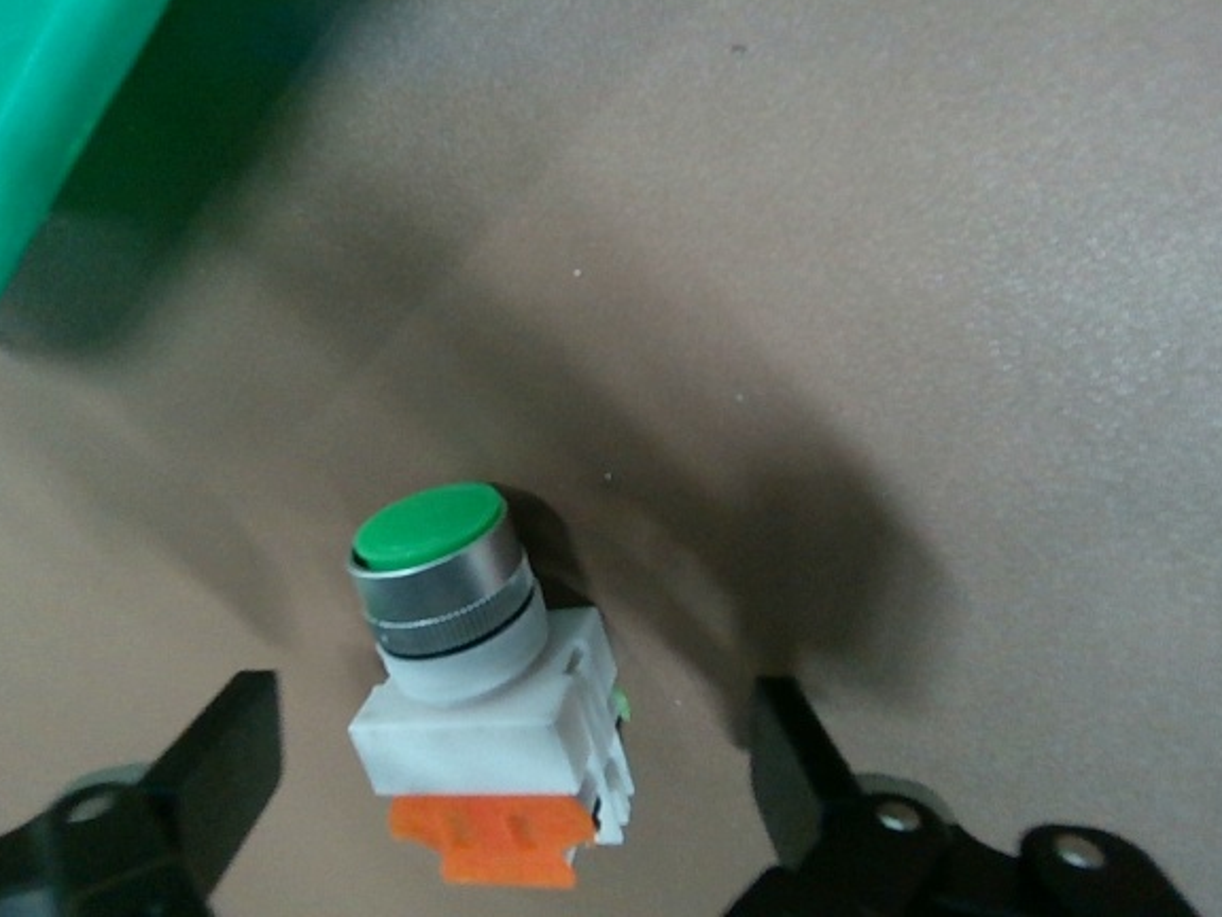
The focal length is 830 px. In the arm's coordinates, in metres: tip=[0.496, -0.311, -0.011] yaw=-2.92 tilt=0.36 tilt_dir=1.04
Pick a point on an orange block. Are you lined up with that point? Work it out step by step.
Orange block: pixel (501, 837)
Where the gripper would land: (517, 727)
Offset right in the picture ≈ 0.008 m
Offset up in the picture ≈ 0.006 m (measured in the arm's xy plane; from this camera angle, the point appears below the landing spot)
Picture right, in the arm's axes = (cos(yaw), sin(yaw)) = (cos(-2.92), sin(-2.92)) = (-0.976, -0.220)
Picture up, in the arm's axes = (-sin(yaw), cos(yaw)) = (0.220, -0.976)
Move = offset right * picture right + offset up * picture up = 0.008 * (-0.976, -0.220) + 0.006 * (0.220, -0.976) = (-0.006, -0.008) m
New position = tip + move = (0.496, -0.311) + (-0.006, -0.008) = (0.490, -0.319) m
Distance to move = sqrt((-0.006)^2 + (-0.008)^2) = 0.010 m
Lined up (within 0.02 m)? 0.010 < 0.02, so yes
